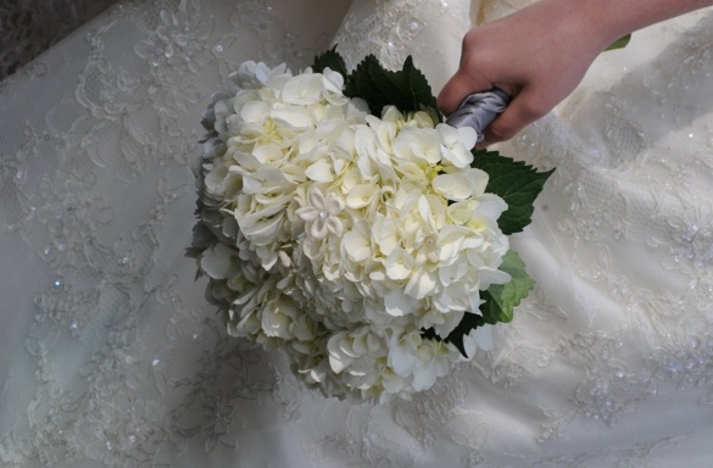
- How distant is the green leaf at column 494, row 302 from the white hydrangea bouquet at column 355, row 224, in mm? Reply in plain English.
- ~126mm
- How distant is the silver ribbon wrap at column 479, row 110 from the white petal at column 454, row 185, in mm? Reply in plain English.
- ~135mm
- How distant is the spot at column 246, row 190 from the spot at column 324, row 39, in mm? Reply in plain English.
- ~361mm
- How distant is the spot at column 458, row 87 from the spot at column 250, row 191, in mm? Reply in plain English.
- ~198mm
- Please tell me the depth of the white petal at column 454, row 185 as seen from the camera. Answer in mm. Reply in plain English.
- Its depth is about 849mm.
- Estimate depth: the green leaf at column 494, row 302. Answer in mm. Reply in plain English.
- It's about 907mm away.
